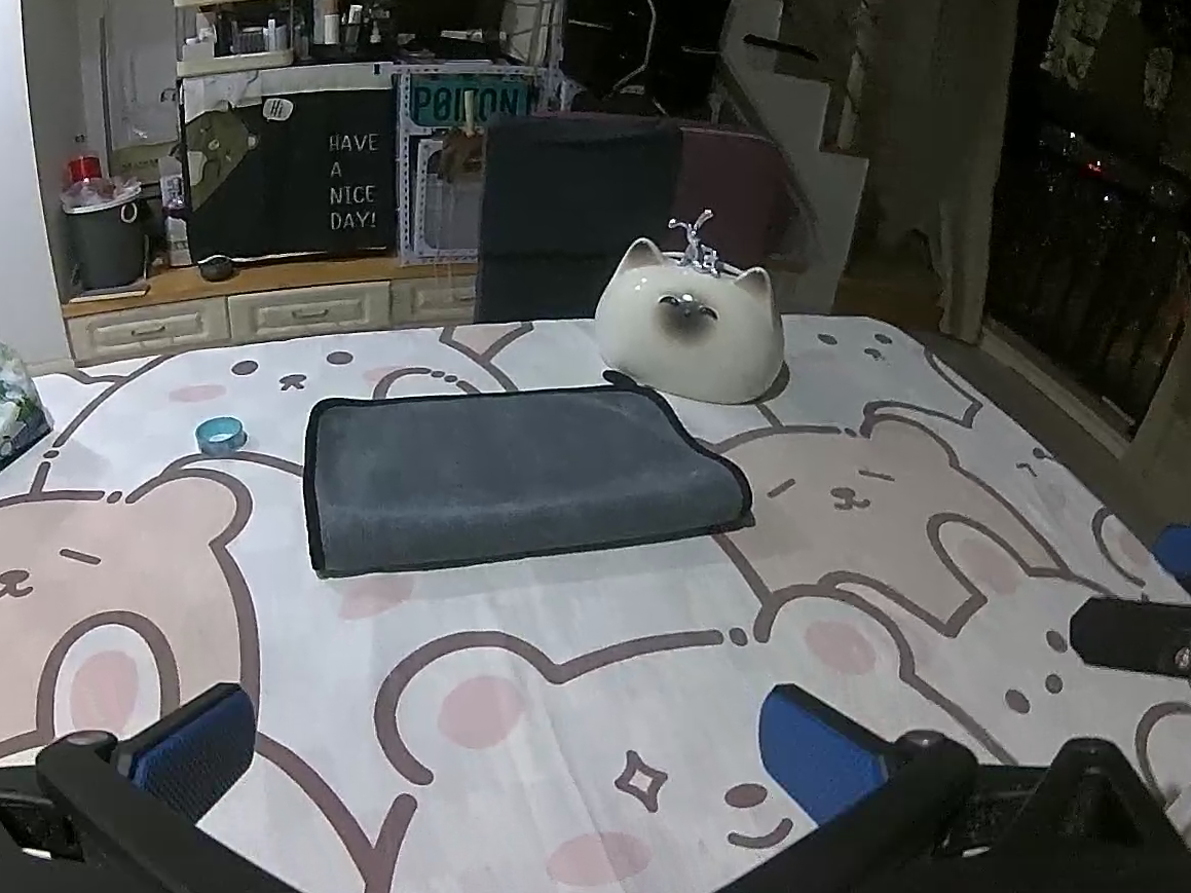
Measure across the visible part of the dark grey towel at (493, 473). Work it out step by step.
True size ≈ 30.2 cm
Endpoints: (305, 490), (715, 454)
Size in the image = √((715 - 305)² + (490 - 454)²) = 412 px
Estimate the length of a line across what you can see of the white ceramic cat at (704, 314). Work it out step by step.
True size ≈ 17.1 cm
Endpoints: (617, 267), (783, 357)
Size in the image = √((783 - 617)² + (357 - 267)²) = 189 px
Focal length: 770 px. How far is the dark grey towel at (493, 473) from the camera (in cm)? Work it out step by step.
Distance from the camera = focal length × true size / size in the image = 770 × 30.2 / 412 = 56.4 cm
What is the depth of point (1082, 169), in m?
2.06
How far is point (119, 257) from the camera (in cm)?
195.3
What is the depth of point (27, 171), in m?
1.64
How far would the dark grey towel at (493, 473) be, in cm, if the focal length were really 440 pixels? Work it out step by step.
Distance from the camera = focal length × true size / size in the image = 440 × 30.2 / 412 = 32.3 cm
